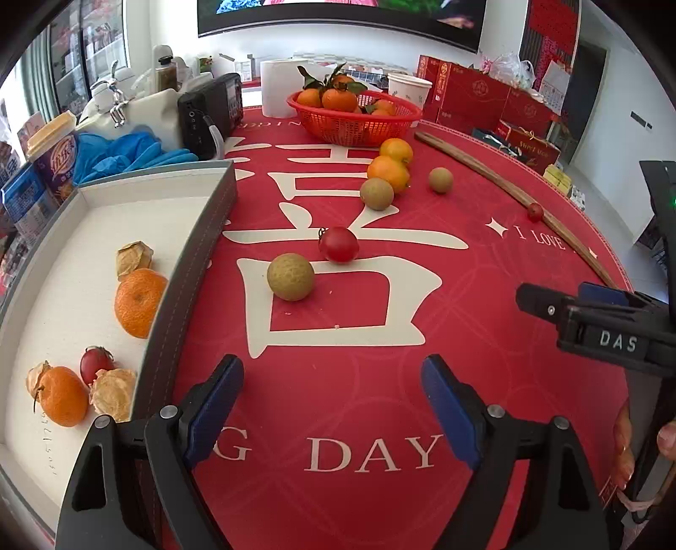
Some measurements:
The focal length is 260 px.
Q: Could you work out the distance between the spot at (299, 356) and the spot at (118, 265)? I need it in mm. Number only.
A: 129
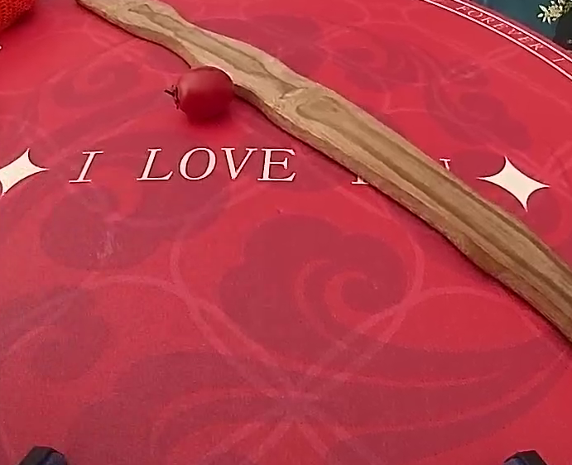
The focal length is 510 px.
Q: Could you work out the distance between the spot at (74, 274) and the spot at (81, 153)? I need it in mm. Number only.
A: 62
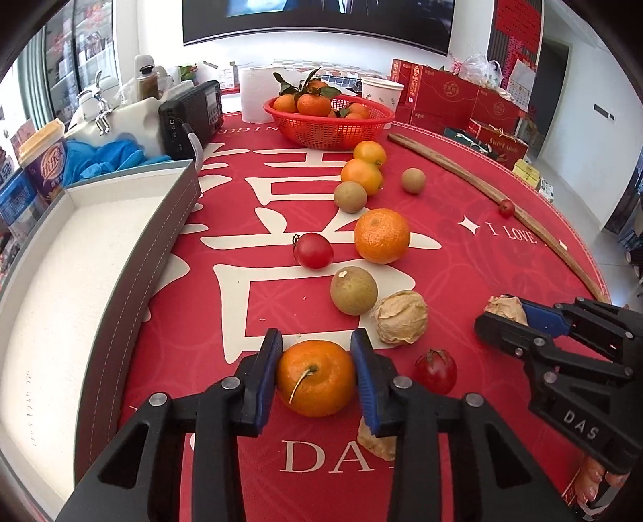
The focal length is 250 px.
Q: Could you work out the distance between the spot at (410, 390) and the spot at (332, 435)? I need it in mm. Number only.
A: 52
